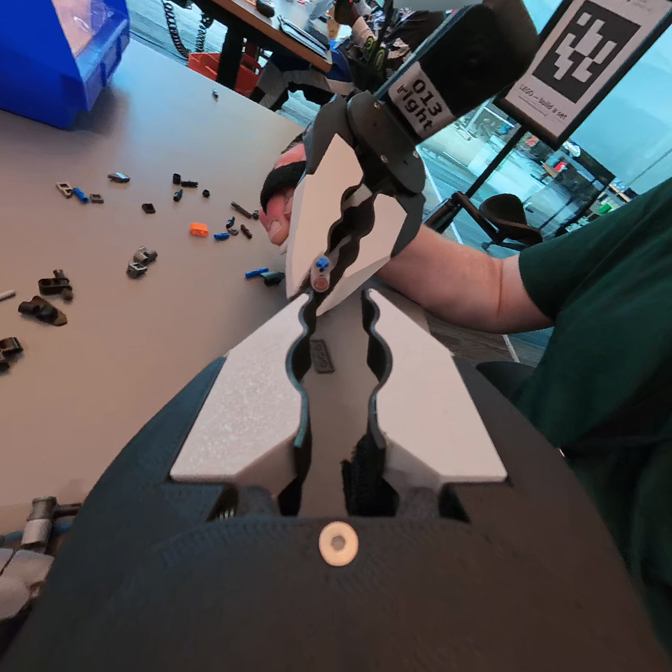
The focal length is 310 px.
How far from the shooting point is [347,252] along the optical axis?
168 millimetres

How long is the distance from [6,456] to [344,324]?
240mm

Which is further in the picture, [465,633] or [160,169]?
[160,169]

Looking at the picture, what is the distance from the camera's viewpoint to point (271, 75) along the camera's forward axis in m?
1.528

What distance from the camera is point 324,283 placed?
0.461 ft

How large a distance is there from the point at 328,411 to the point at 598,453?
235mm

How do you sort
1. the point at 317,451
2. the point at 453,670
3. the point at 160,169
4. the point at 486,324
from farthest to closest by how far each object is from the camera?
the point at 486,324
the point at 160,169
the point at 317,451
the point at 453,670

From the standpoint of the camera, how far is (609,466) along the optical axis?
0.260 meters

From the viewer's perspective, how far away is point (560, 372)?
314 millimetres

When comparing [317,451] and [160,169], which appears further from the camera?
[160,169]

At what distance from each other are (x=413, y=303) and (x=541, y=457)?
1.142ft

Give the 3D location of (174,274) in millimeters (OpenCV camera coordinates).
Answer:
(-130, -50, 253)

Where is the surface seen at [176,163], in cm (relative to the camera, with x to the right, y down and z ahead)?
(-17.0, -18.5, 33.2)

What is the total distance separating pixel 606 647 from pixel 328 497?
0.187m

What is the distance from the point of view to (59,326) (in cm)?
19.5

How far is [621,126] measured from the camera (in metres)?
2.824

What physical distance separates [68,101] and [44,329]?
0.216 metres

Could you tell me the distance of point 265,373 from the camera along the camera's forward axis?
0.088 metres

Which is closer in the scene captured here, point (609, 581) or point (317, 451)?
point (609, 581)

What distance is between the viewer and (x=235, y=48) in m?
1.240

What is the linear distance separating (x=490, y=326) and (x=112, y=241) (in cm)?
43.1

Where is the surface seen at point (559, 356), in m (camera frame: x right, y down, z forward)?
(0.232, 0.020, 0.322)

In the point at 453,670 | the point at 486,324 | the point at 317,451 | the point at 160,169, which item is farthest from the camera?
the point at 486,324
